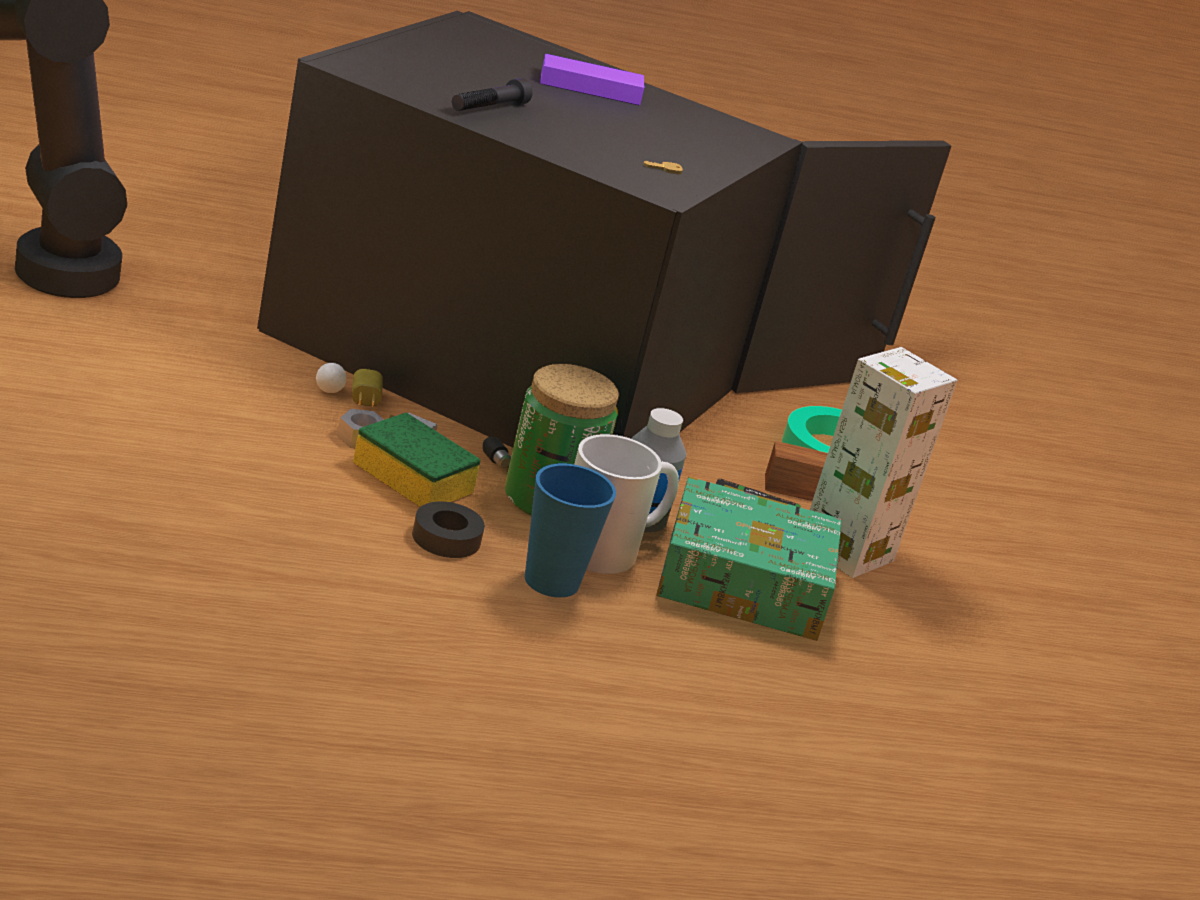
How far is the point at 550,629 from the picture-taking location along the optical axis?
1.60m

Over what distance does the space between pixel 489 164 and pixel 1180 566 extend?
0.81 metres

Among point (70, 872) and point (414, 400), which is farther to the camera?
point (414, 400)

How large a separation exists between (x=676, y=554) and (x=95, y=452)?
0.52 metres

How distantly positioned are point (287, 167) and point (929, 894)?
3.043 feet

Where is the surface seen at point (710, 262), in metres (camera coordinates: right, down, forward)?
(0.105, -0.178, 1.817)

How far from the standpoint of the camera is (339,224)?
1852 mm

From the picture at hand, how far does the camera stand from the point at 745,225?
1869 mm

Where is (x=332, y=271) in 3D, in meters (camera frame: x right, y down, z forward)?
(-0.262, -0.175, 1.875)

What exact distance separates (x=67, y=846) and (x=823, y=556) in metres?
0.72

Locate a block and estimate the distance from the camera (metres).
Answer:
(592, 79), 1.903 metres

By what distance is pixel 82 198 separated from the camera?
1870 millimetres

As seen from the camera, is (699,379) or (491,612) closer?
(491,612)

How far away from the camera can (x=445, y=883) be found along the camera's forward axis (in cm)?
130.3

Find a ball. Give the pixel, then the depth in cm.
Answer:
(331, 378), 184.6 cm

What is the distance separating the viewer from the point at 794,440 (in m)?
1.96

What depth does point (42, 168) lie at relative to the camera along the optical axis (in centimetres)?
188.0

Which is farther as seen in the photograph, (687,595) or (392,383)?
(392,383)

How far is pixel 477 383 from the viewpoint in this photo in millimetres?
1843
